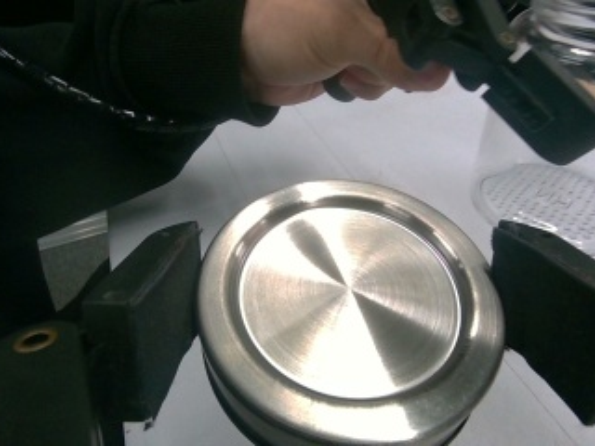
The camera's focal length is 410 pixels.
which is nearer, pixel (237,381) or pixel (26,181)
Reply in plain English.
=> From the camera's viewpoint, the closer of pixel (237,381) and pixel (26,181) is pixel (237,381).
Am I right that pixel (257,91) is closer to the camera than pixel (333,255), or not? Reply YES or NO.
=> NO
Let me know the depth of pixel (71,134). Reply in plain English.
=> From the viewpoint of this photo, pixel (71,134) is 10.1 inches away.
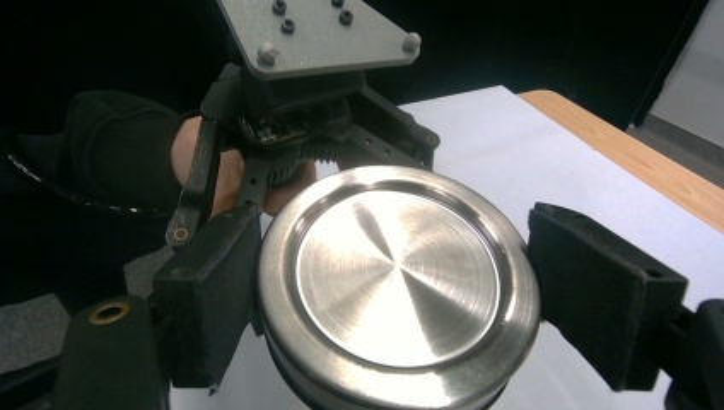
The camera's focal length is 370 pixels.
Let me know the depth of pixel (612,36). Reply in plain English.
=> From the viewpoint of this photo, pixel (612,36) is 43.0 inches away.
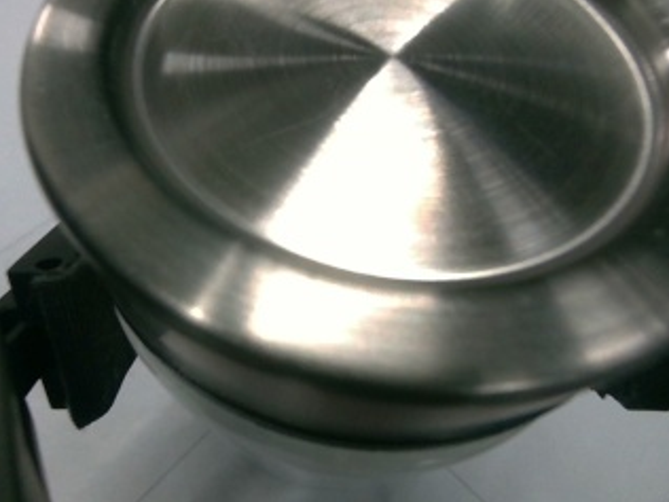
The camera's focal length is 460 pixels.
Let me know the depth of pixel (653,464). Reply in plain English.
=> From the viewpoint of this photo, pixel (653,464) is 5.4 inches away.
